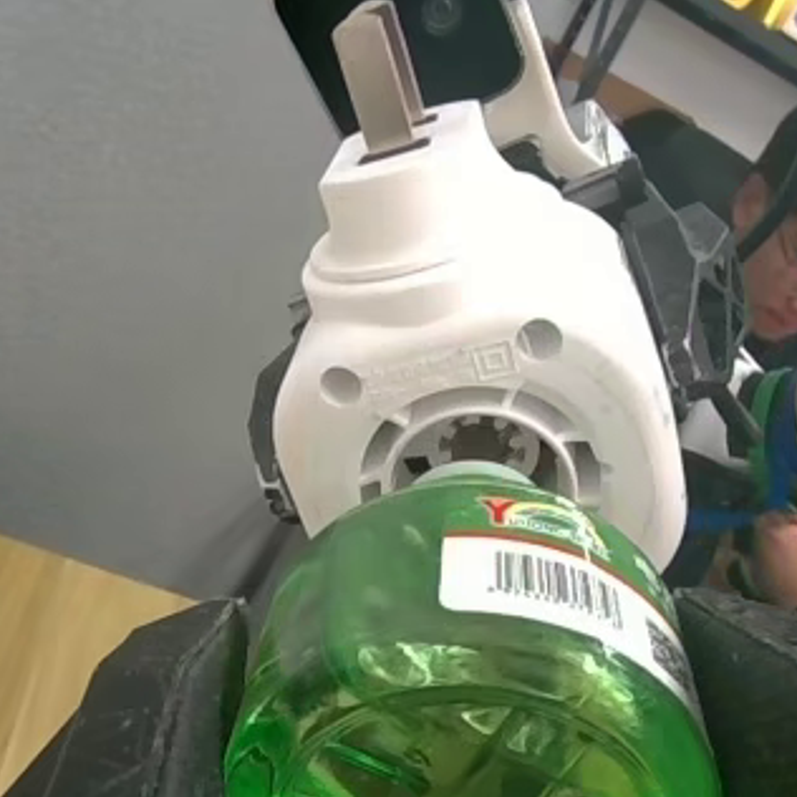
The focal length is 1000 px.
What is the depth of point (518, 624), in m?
0.081
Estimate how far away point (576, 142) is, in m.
0.209
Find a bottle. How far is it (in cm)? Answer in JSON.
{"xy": [472, 778], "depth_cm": 8.5}
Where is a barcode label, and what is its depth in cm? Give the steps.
Position in the image: (500, 576)
Edges: (443, 552), (684, 655)
Apparent size = sqrt((684 - 443)**2 + (655 - 552)**2) = 262 px
Physical size ~ 2.3 cm
Depth = focal length * physical size / apparent size = 1000 * 2.3 / 262 = 8.8 cm
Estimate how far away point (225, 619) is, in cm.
9.3
